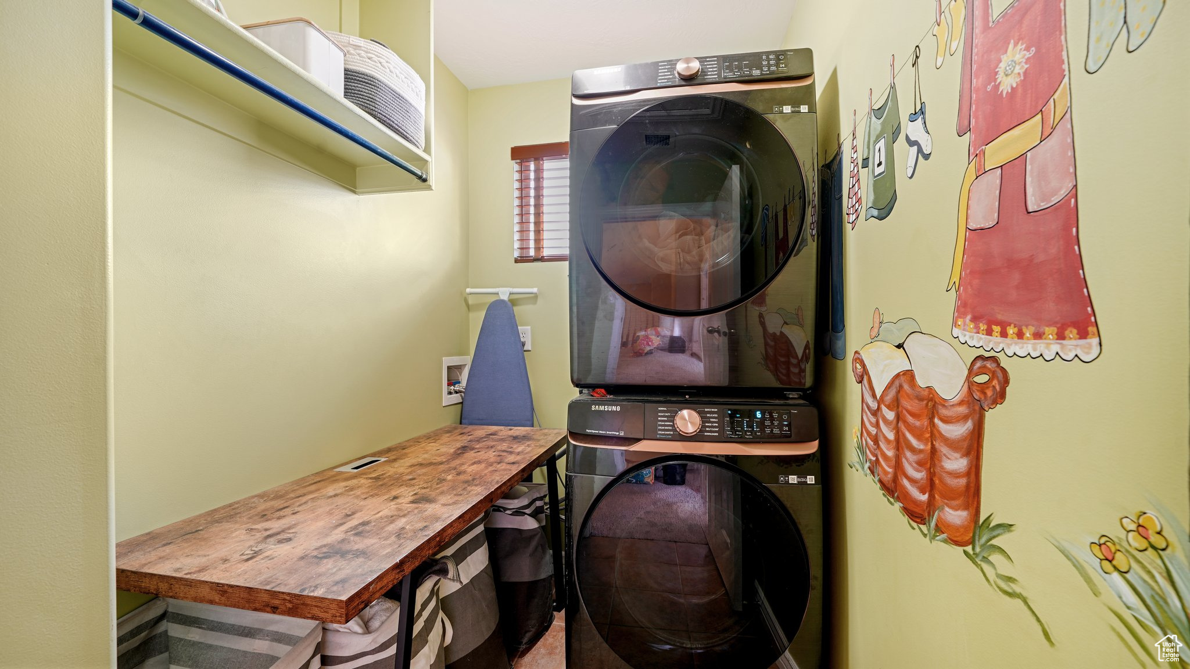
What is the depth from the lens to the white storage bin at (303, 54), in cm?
94.8
